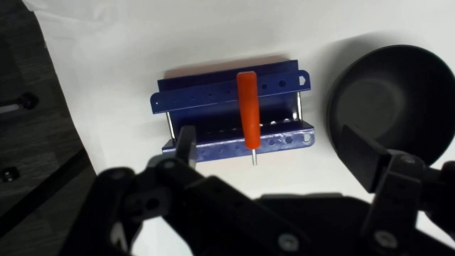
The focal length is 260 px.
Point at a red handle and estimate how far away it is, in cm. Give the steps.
Location: (250, 111)
Endpoints: (246, 71), (252, 149)
Size in the image = √((252 − 246)² + (149 − 71)²) = 78 px
Physical size ≈ 9.0 cm
Depth = focal length × physical size / size in the image = 260 × 9.0 / 78 = 30.0 cm
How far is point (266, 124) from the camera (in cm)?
36.3
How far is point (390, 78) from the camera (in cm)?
35.9
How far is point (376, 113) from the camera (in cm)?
37.2
